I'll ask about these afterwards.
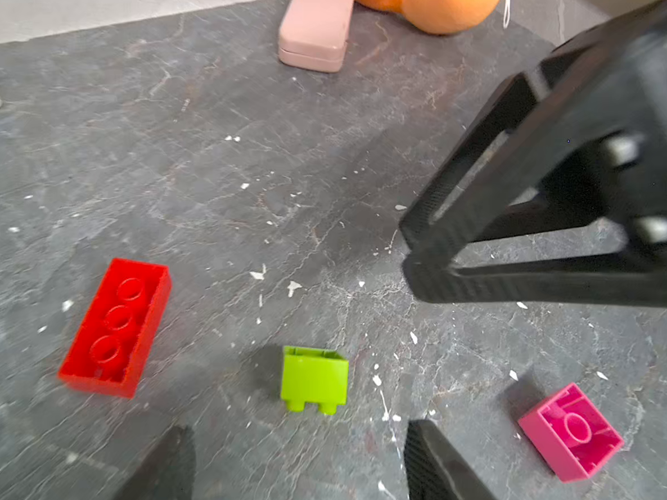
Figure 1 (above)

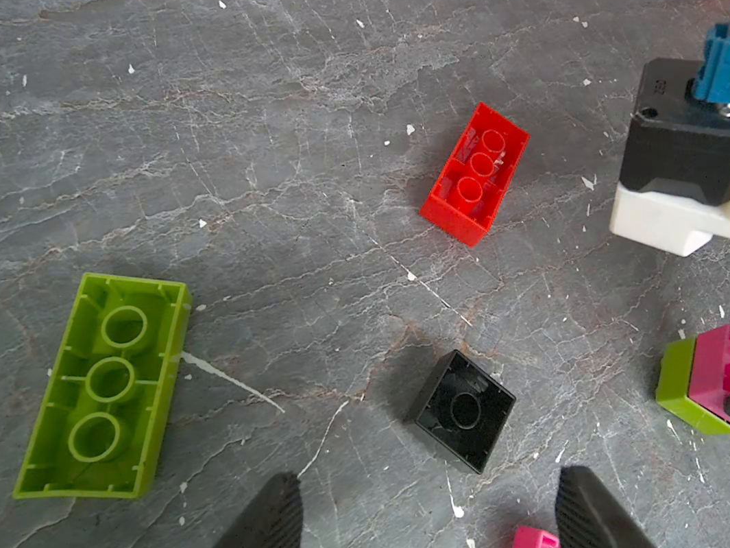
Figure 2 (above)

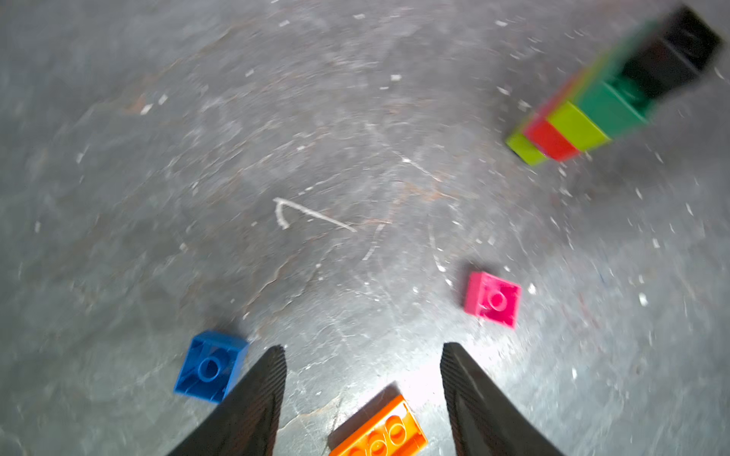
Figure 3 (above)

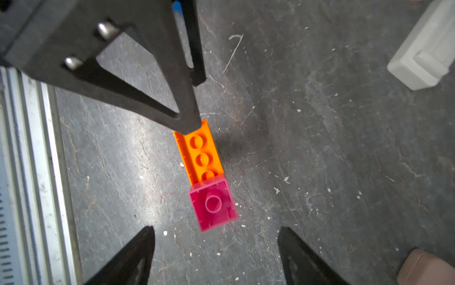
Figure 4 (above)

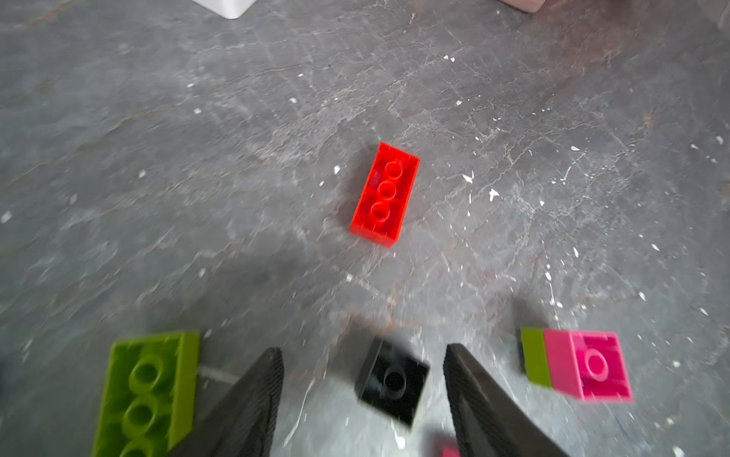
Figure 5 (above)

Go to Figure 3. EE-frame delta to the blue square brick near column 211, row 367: Left: 10.0 cm, down: 7.0 cm, forward: 4.6 cm
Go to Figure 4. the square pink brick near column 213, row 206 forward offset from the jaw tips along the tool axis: 3.3 cm
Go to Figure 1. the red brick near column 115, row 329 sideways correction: Left: 9.6 cm
